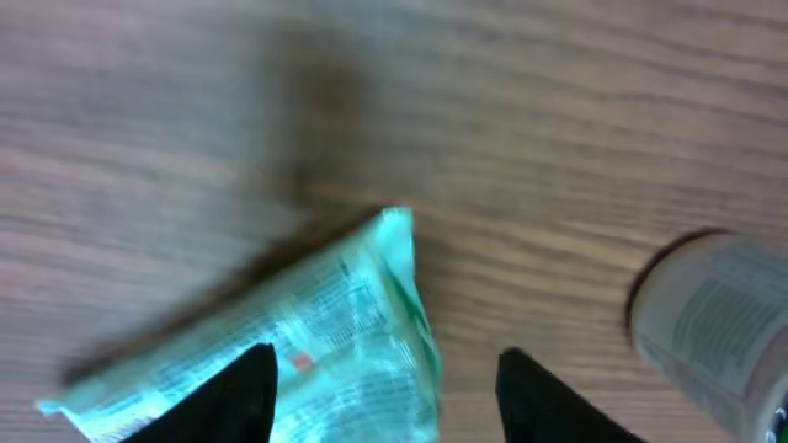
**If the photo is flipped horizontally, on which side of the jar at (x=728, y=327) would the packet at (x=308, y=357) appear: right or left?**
right

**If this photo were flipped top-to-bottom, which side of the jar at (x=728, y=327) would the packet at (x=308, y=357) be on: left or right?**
left

